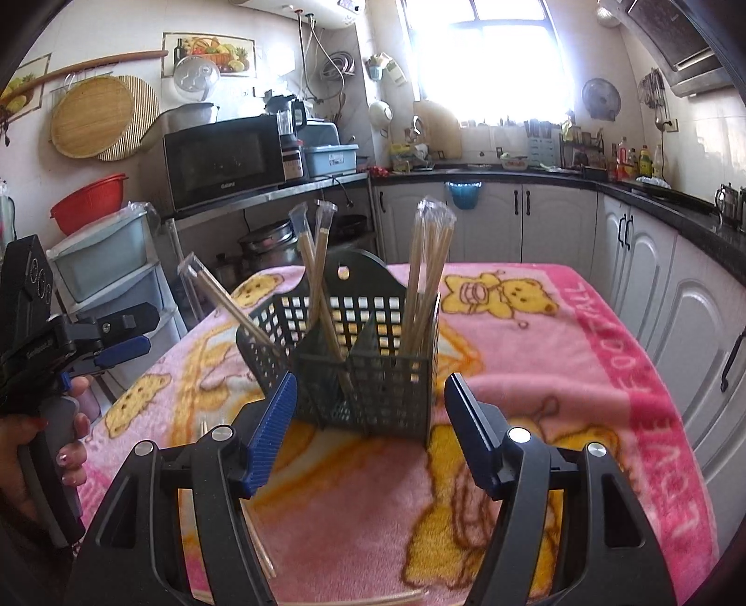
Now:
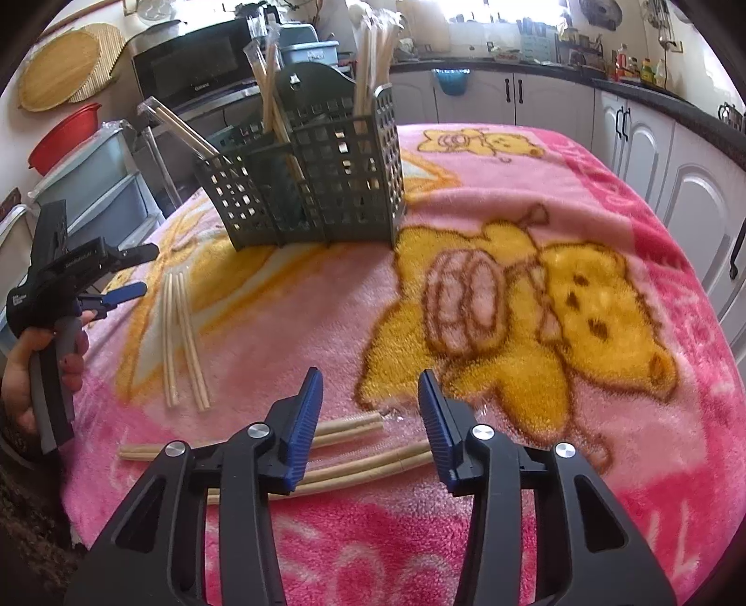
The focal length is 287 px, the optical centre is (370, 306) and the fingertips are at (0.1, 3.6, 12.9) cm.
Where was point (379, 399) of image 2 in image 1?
[419, 580]
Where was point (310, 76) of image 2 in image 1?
[360, 270]
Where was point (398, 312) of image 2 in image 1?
[433, 514]
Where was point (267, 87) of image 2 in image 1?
[315, 277]
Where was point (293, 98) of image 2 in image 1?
[339, 286]
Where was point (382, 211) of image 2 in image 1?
[421, 422]
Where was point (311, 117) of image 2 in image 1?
[358, 314]
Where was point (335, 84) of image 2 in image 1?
[384, 284]
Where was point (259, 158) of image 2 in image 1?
[309, 362]
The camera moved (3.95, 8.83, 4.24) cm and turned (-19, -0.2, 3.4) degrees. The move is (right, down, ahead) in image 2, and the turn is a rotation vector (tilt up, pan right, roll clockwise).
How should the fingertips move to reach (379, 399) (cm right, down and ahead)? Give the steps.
In image 1: (419, 580)
Lens distortion: too large to triangulate
Depth ≈ 13.9 cm
Right of the camera ≈ 0.4 cm
Down from the camera ≈ 4.7 cm
From the fingertips = (right, down, depth) - fingertips = (0.4, 4.7, 13.9) - (0.1, 3.6, 12.9) = (0.3, 1.1, 1.0) cm
Between the fingers? maybe
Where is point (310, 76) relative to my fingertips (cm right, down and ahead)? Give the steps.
In image 1: (360, 270)
Lens distortion: too large to triangulate
Depth ≈ 18.7 cm
Right of the camera ≈ -5.2 cm
Down from the camera ≈ -20.2 cm
From the fingertips = (right, down, depth) - fingertips = (-5.2, -20.2, 18.7) - (0.1, 3.6, 12.9) = (-5.3, -23.8, 5.8) cm
Between the fingers? no
